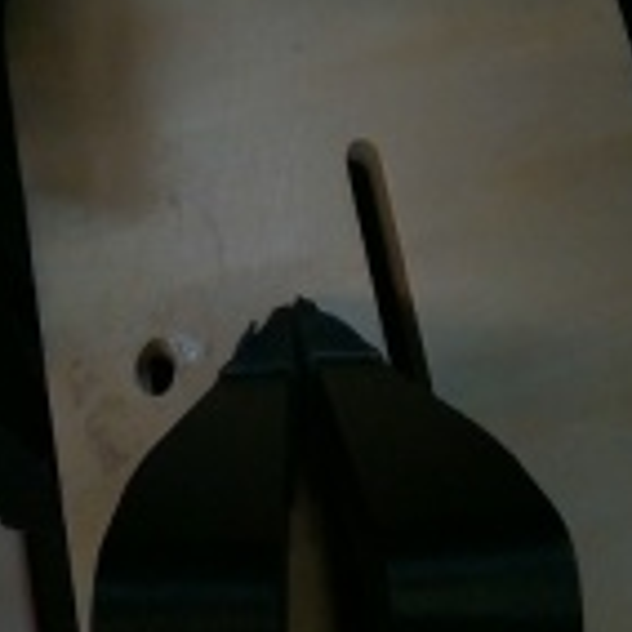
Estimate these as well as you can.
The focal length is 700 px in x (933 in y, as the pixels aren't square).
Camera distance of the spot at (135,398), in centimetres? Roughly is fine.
14 centimetres

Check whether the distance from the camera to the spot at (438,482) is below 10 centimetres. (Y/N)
Y

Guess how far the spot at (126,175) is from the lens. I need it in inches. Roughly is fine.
6 inches

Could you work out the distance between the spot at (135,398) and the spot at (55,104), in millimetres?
51 millimetres

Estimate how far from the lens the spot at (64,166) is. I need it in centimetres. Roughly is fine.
14 centimetres

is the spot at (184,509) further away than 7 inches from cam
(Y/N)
N

